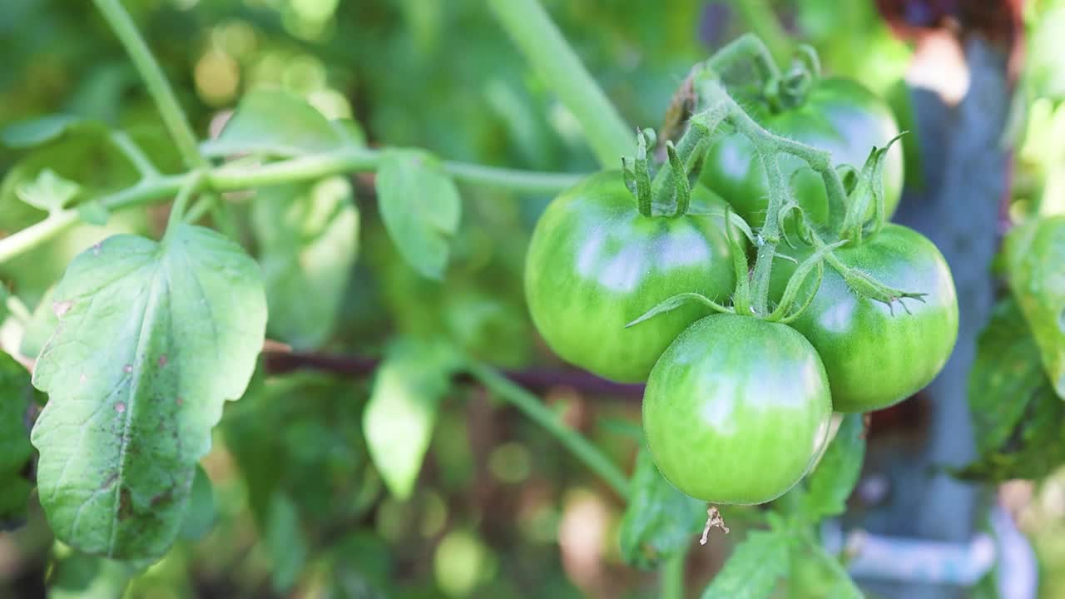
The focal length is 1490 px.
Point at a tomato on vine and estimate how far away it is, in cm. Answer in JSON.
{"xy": [619, 275], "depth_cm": 43.4}
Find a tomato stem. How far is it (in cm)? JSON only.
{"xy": [550, 423], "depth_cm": 61.1}
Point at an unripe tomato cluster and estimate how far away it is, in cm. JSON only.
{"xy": [742, 361], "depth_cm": 39.8}
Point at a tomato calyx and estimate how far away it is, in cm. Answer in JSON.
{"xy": [866, 196], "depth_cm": 42.5}
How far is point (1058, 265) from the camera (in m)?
0.519
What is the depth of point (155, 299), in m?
0.462
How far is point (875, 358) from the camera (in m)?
0.419
